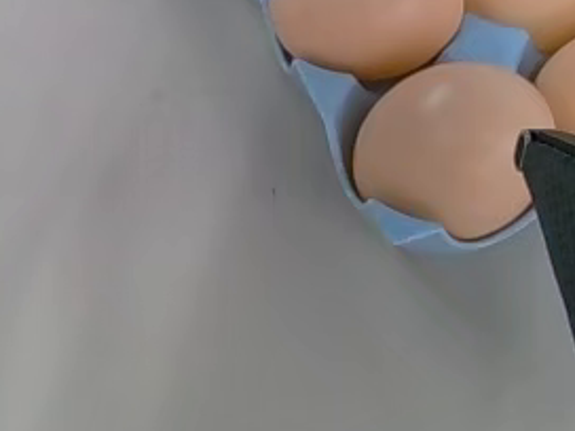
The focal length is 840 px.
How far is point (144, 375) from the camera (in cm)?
18.9
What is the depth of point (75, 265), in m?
0.21
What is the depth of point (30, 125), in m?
0.25
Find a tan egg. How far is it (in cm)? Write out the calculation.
Position in the image: (434, 148)
Opposite edges: (423, 216), (488, 66)
Size in the image = sqrt((488 - 423)^2 + (216 - 66)^2) = 163 px
Physical size ≈ 3.7 cm
Distance = focal length * physical size / size in the image = 840 * 3.7 / 163 = 19.1 cm
